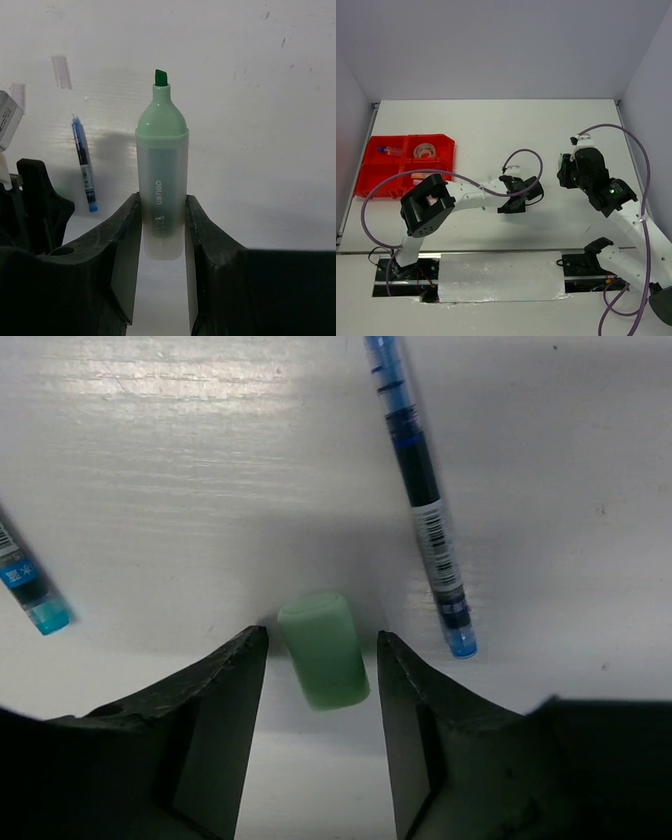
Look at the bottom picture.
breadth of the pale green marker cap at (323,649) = 2.3 cm
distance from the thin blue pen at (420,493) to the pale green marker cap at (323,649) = 5.7 cm
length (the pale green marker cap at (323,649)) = 4.0 cm
